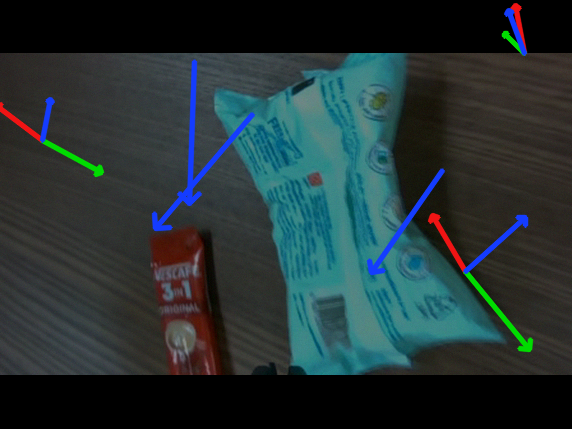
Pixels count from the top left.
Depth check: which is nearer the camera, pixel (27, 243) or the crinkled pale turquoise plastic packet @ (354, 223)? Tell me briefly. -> The crinkled pale turquoise plastic packet @ (354, 223) is in front.
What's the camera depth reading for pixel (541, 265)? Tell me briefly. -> Looks like 0.158 metres.
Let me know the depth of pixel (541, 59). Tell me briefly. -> 0.157 metres or so.
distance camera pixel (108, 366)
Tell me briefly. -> Around 0.230 metres.
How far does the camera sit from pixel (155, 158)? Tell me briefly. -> Close to 0.215 metres.
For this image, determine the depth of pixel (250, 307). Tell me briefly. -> It's roughly 0.199 metres from the lens.
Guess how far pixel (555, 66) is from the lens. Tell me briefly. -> It's roughly 0.155 metres from the lens.
